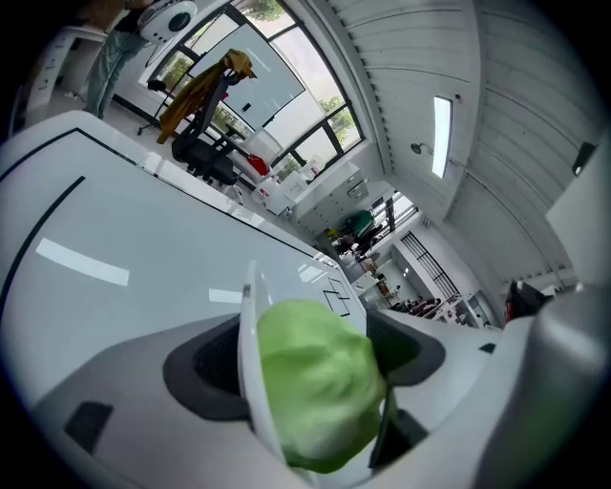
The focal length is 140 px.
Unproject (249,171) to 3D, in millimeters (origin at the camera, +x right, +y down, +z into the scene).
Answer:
(-647, -827, 1456)

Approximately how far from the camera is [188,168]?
36.97 inches

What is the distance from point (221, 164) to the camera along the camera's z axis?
1030 millimetres

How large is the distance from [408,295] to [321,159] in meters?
5.45

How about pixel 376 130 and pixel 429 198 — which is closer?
pixel 376 130

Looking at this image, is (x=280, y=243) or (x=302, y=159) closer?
(x=280, y=243)

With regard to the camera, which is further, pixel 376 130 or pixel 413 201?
pixel 413 201

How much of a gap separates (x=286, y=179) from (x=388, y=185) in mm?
3210

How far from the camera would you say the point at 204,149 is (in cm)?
92.2

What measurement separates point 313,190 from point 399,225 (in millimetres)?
3975

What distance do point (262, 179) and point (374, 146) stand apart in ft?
8.88

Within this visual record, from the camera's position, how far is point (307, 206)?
2.96m

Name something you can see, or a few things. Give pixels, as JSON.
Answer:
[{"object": "vegetable", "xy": [315, 383]}]

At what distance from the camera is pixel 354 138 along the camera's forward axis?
2694 mm

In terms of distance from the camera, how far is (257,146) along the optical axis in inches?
62.60

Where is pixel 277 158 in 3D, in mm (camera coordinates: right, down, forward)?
(-557, -1620, 2422)

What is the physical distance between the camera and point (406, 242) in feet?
17.88

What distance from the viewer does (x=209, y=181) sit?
4.834ft
